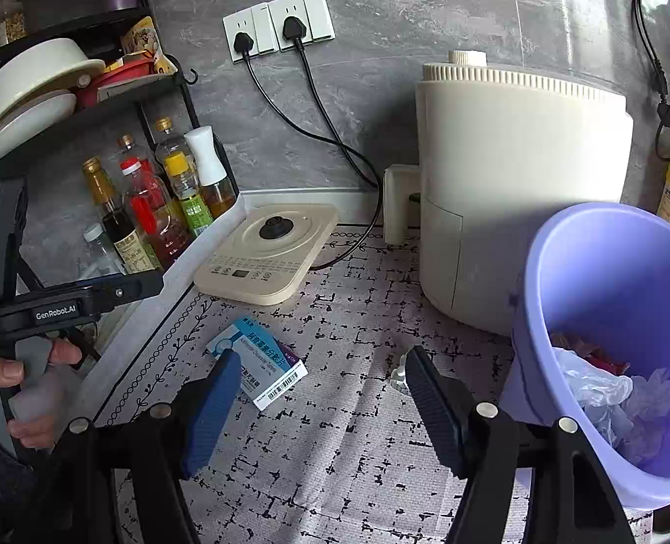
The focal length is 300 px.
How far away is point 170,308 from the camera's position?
420mm

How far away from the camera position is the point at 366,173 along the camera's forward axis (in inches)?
18.45

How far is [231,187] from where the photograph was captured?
20.63 inches

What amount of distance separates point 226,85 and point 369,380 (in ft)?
1.655

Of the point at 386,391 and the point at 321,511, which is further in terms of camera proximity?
the point at 386,391

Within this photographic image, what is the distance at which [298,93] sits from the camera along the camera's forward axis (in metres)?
0.411

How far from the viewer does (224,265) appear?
429 mm

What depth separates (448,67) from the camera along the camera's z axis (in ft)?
0.559

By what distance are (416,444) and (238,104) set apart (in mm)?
547

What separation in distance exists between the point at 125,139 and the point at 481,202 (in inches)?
23.12

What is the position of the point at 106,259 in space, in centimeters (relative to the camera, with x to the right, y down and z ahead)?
(-41.7, -2.3, 44.2)

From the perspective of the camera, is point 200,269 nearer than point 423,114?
No

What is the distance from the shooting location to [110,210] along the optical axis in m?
0.399

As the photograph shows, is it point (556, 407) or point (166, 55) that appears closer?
point (556, 407)

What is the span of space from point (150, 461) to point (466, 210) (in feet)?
0.817

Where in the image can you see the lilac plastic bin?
(618, 343)

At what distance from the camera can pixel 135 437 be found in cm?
5.9

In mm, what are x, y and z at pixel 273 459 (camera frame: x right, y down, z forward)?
(-54, 170, 233)
